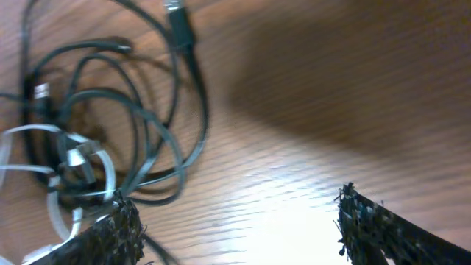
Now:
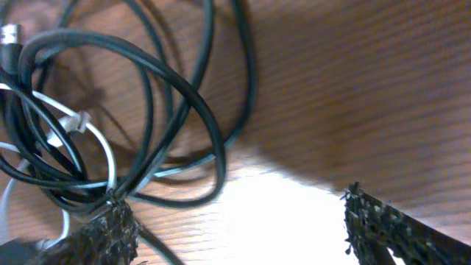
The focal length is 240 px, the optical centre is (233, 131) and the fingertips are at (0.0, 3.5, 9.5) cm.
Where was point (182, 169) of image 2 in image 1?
[157, 181]
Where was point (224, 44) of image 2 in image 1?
[186, 93]
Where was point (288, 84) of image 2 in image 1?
[229, 119]
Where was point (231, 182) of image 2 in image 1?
[189, 188]
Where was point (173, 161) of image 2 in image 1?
[151, 176]
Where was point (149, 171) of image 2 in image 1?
[136, 180]
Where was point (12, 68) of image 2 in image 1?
[47, 113]
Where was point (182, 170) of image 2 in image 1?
[156, 181]
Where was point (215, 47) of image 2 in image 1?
[180, 96]
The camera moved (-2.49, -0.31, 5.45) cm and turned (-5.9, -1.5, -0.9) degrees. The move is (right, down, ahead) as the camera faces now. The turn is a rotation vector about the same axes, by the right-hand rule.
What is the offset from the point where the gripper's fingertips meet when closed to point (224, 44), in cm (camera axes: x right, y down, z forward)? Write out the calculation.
Same point in image 1: (186, 93)
Lens distortion: small
Corrected for the turn = (186, 93) rotated by (5.9, 1.5, 0.9) degrees = (192, 67)
Shift in x = 192 − 224 = -32 px
Pixels from centre = 192 − 233 = -41 px
Depth = (focal length × move right − pixels from centre × move ahead) / shift = (240 × (-2.49) − (-41) × 5.45) / (-32) = (-597.6 − (-223.45)) / (-32) = -374.15 / (-32) = 11.7 cm
Right of the camera = (x − centre x) × depth / focal length = (224 − 233) × 11.7 / 240 = -0.4 cm
Down from the camera = (y − centre y) × depth / focal length = (44 − 131) × 11.7 / 240 = -4.2 cm
Offset = (right, down, depth) − fingertips = (-0.4, -4.2, 11.7) − (0.0, 3.5, 9.5) = (-0.4, -7.7, 2.2) cm
Between the fingers? no
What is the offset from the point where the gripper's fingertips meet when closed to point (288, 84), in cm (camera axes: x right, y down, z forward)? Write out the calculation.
Same point in image 1: (229, 119)
Lens distortion: small
Corrected for the turn = (229, 119) rotated by (5.9, 1.5, 0.9) degrees = (236, 94)
Shift in x = 236 − 288 = -52 px
Pixels from centre = 236 − 233 = 3 px
Depth = (focal length × move right − pixels from centre × move ahead) / shift = (240 × (-2.49) − 3 × 5.45) / (-52) = (-597.6 − 16.35) / (-52) = -613.95 / (-52) = 11.8 cm
Right of the camera = (x − centre x) × depth / focal length = (288 − 233) × 11.8 / 240 = 2.7 cm
Down from the camera = (y − centre y) × depth / focal length = (84 − 131) × 11.8 / 240 = -2.3 cm
Offset = (right, down, depth) − fingertips = (2.7, -2.3, 11.8) − (0.0, 3.5, 9.5) = (2.7, -5.8, 2.3) cm
Between the fingers? no
